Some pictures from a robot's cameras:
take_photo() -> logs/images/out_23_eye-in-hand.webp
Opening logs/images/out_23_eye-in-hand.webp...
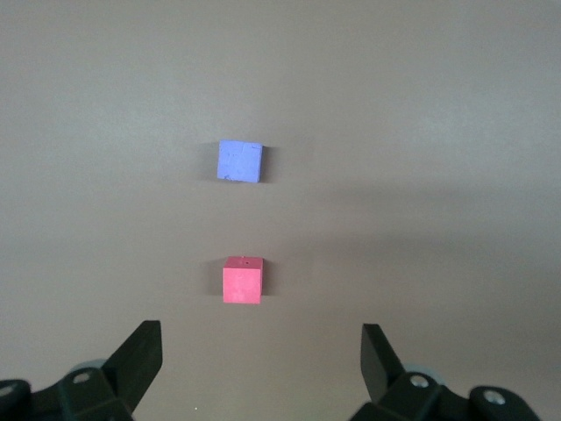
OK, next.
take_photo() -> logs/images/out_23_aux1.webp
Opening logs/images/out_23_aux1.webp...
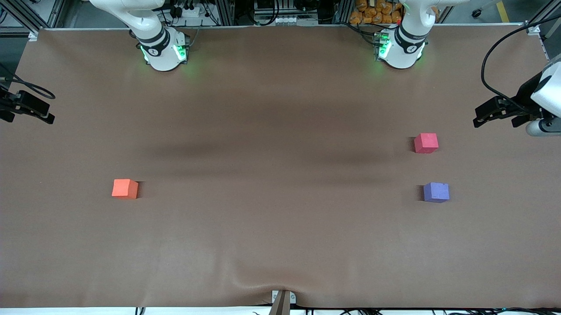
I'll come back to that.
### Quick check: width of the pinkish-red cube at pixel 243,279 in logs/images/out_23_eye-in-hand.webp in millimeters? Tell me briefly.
Close to 63mm.

